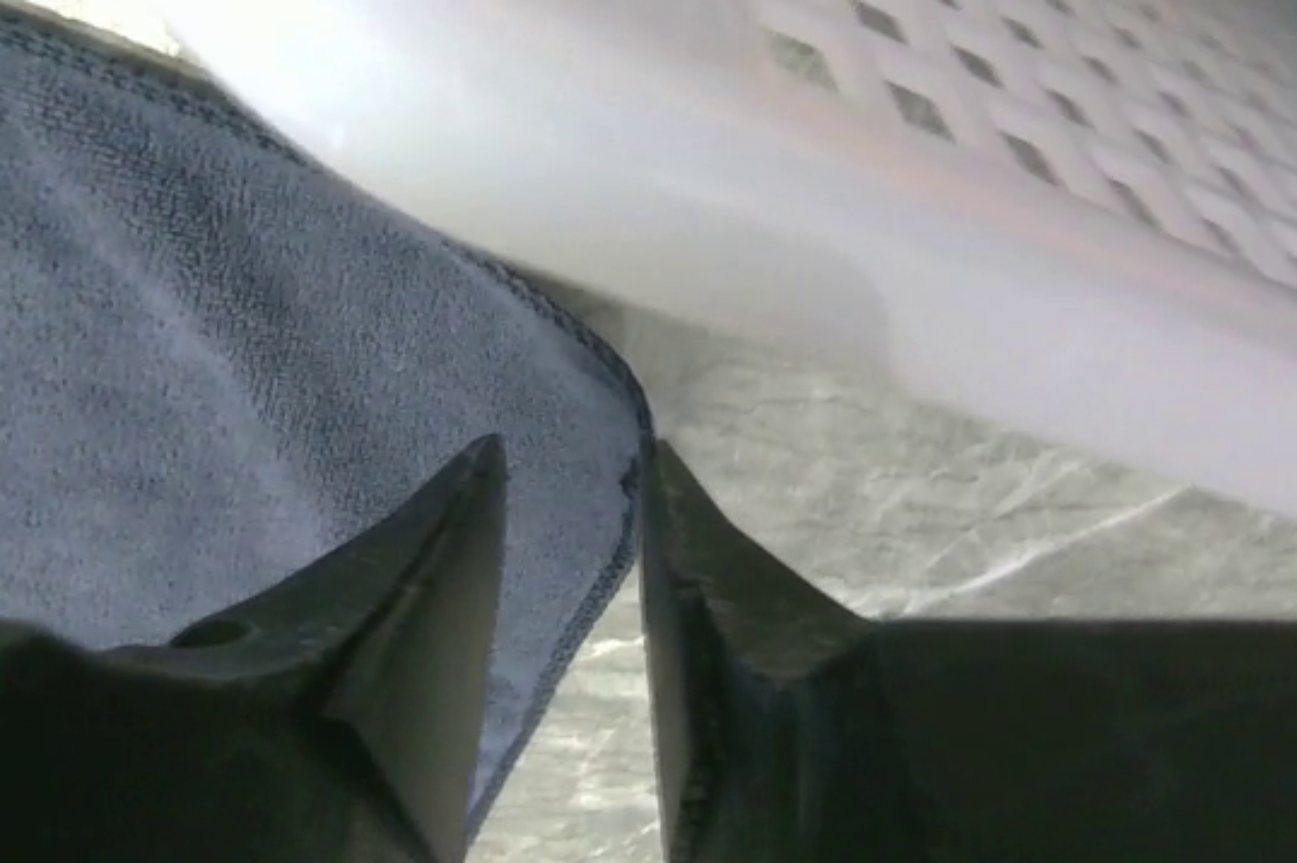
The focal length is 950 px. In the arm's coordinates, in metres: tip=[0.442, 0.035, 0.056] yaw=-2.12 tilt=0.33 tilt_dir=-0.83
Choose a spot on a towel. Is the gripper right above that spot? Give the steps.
Towel: at (136, 360)
Where the gripper would land: (556, 323)
Offset right in the picture ≈ -0.081 m
Offset up in the picture ≈ -0.004 m
Picture right, in the arm's axes = (cos(yaw), sin(yaw)) = (cos(-2.12), sin(-2.12)) = (-0.522, -0.853)
Picture up, in the arm's axes = (-sin(yaw), cos(yaw)) = (0.853, -0.522)
Move = offset right × picture right + offset up × picture up = -0.081 × (-0.522, -0.853) + (-0.004) × (0.853, -0.522) = (0.039, 0.071) m
New position = tip + move = (0.442, 0.035) + (0.039, 0.071) = (0.481, 0.106) m
Distance to move = √(0.039² + 0.071²) = 0.081 m
Lined up (within 0.02 m)? 0.081 ≥ 0.02, so no
